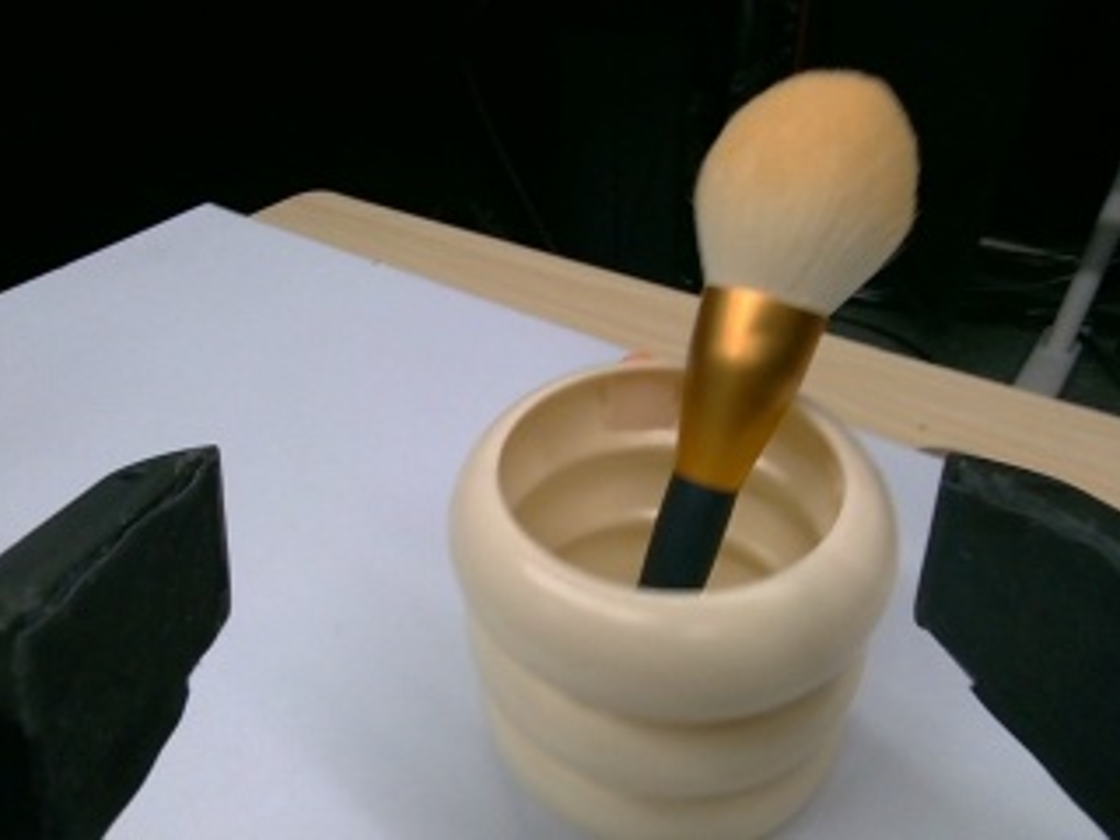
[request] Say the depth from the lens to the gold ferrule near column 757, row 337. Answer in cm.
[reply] approximately 17.4 centimetres
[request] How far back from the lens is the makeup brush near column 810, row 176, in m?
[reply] approximately 0.165 metres
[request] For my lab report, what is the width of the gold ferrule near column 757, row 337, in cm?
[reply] approximately 2.4 centimetres
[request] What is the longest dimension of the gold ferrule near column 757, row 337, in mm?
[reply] approximately 47 millimetres
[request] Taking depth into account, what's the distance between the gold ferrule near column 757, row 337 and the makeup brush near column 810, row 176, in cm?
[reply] approximately 3.6 centimetres
